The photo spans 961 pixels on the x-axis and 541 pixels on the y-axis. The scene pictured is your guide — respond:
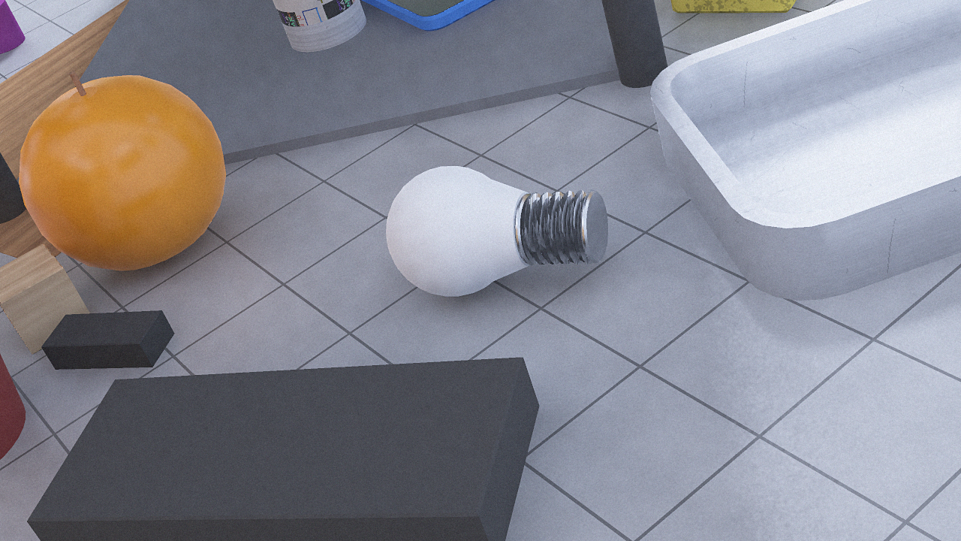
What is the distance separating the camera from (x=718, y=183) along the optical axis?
1.385ft

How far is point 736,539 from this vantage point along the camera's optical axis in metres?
0.342

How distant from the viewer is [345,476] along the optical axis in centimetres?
36.9

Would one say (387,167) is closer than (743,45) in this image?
No

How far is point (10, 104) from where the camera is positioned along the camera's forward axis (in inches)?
28.52

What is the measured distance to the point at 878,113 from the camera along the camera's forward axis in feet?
1.564

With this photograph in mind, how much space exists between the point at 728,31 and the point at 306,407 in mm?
279

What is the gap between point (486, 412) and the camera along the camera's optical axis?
37.4 cm

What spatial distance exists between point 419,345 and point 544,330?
46 mm

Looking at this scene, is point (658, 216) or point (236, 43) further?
point (236, 43)

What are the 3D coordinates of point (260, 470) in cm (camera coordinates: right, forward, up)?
(-6.7, 38.1, -6.1)

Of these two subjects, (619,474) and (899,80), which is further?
(899,80)

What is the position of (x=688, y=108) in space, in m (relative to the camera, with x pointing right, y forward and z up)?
(0.082, 0.498, 0.064)

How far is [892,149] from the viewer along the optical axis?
0.457 meters

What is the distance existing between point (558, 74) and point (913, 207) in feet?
0.686

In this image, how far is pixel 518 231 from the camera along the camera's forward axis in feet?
1.414

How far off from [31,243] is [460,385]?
0.286 meters

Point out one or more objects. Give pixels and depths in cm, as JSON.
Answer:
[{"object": "block", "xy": [37, 295], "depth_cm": 50.1}]
